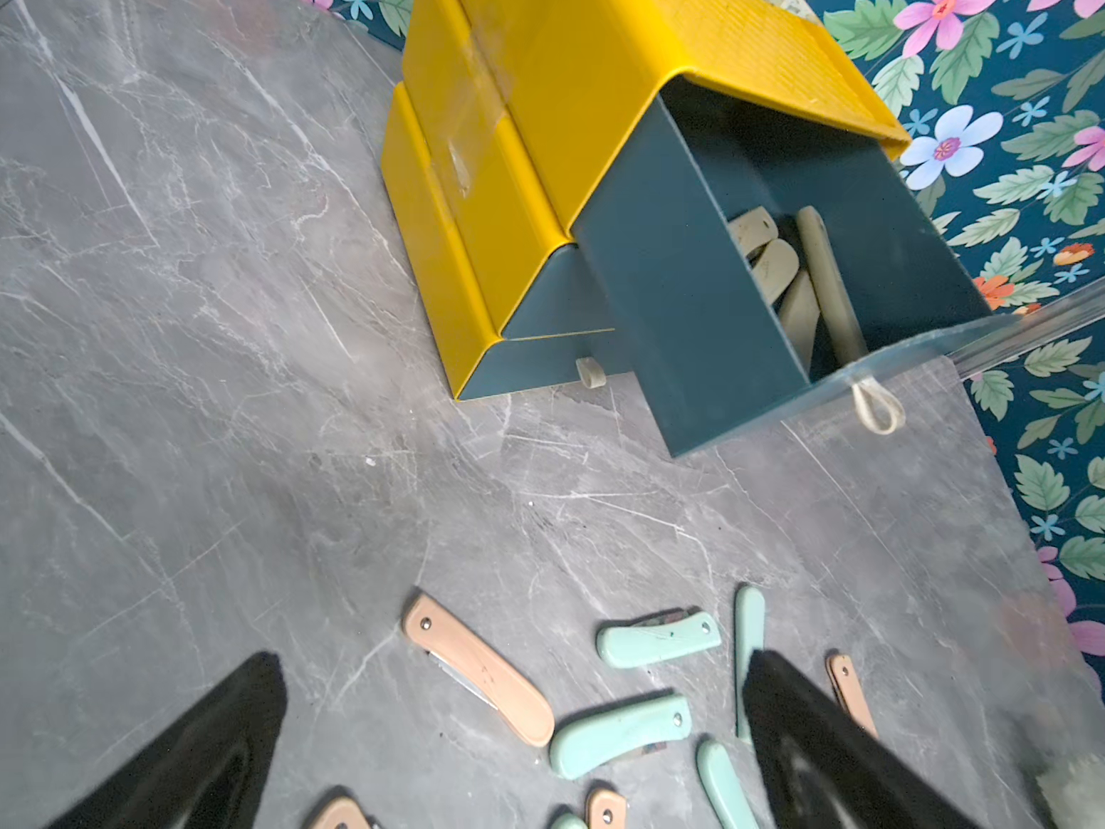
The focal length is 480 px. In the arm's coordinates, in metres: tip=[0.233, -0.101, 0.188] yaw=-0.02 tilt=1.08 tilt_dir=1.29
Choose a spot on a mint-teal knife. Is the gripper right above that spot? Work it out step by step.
Mint-teal knife: at (672, 634)
Going straight down, the gripper lands at: (365, 702)
Error right in the picture ≈ 0.188 m
Error up in the picture ≈ 0.037 m
Picture right, in the arm's axes = (cos(yaw), sin(yaw)) = (cos(-0.02), sin(-0.02)) = (1.000, -0.020)
Picture up, in the arm's axes = (-sin(yaw), cos(yaw)) = (0.020, 1.000)
Move = error right · picture right + error up · picture up = 0.188 · (1.000, -0.020) + 0.037 · (0.020, 1.000) = (0.189, 0.033) m
New position = tip + move = (0.233, -0.101) + (0.189, 0.033) = (0.422, -0.068) m
Length of the move = √(0.189² + 0.033²) = 0.192 m
Lined up (within 0.02 m)? 0.192 ≥ 0.02, so no
